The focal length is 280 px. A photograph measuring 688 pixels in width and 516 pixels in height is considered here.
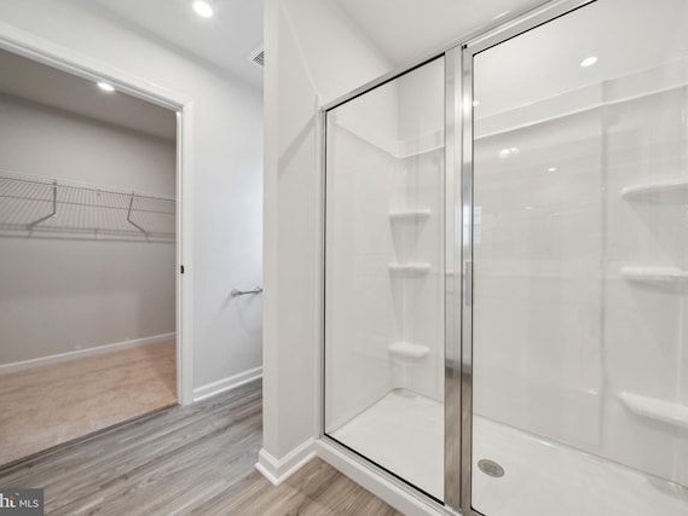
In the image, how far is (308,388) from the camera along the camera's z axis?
153cm

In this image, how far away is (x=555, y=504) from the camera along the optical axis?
3.82 feet

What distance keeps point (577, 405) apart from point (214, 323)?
2400 millimetres

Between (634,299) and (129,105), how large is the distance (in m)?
4.09

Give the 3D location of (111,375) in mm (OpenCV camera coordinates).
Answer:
(-2078, 1050, 2526)

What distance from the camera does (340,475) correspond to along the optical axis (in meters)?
1.39

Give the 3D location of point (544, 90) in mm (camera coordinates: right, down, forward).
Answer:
(1153, -966, 1591)

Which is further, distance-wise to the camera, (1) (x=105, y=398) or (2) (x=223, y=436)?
(1) (x=105, y=398)

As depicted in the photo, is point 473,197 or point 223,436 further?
point 223,436

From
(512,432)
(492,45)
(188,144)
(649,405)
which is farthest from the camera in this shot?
(188,144)

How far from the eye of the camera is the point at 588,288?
4.73 ft

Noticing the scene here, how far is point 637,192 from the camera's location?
1280mm

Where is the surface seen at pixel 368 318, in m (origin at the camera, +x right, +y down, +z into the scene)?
(0.16, 0.40, 1.84)

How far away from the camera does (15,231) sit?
2.63 m

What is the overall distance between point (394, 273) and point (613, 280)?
1170mm

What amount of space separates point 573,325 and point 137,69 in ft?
10.0

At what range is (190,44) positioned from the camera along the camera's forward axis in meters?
1.99

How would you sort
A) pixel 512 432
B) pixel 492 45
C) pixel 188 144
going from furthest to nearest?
pixel 188 144, pixel 512 432, pixel 492 45

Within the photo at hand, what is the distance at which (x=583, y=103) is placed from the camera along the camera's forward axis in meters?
1.43

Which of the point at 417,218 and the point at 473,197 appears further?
the point at 417,218

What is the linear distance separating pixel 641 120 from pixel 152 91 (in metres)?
2.77

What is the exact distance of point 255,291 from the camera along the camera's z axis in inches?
97.9

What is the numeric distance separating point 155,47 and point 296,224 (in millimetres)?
1699
